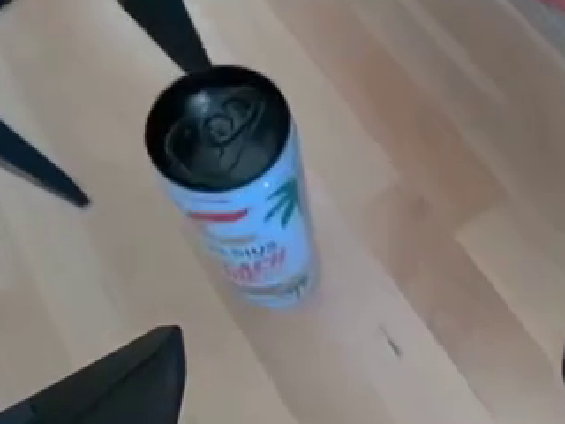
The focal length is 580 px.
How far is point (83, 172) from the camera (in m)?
0.386
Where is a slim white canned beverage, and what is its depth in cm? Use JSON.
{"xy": [223, 136], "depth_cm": 20.8}
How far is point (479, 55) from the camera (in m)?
0.404
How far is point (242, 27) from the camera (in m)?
0.424
